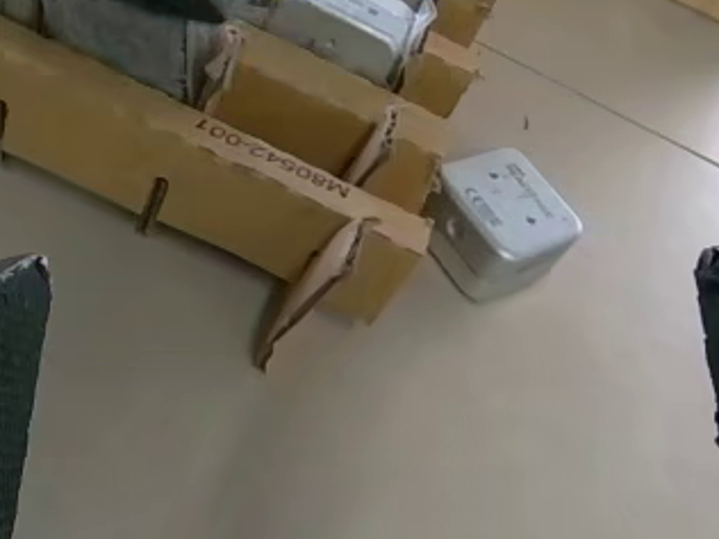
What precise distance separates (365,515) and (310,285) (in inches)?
2.25

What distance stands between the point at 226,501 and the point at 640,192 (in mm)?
219

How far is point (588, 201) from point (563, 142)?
30 millimetres

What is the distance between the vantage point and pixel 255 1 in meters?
0.263

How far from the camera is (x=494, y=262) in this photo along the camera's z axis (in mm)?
274

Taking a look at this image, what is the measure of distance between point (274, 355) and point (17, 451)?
0.505 feet

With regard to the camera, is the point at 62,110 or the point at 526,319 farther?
the point at 526,319

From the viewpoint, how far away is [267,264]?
24.6cm

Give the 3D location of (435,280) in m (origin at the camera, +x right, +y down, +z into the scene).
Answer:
(0.023, 0.003, 0.282)

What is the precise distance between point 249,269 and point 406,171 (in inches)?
2.06

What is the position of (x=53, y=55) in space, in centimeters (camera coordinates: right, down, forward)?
(-7.8, -5.5, 22.2)

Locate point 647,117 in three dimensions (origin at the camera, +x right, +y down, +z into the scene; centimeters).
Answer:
(12.2, -6.5, 39.2)

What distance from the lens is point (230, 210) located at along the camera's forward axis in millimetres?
237

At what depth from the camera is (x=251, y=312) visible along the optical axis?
248 mm

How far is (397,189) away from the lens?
0.255 meters

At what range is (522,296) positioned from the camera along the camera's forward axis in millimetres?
294

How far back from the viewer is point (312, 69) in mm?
261

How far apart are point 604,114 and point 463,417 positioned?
180 millimetres

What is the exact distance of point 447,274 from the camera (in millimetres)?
285
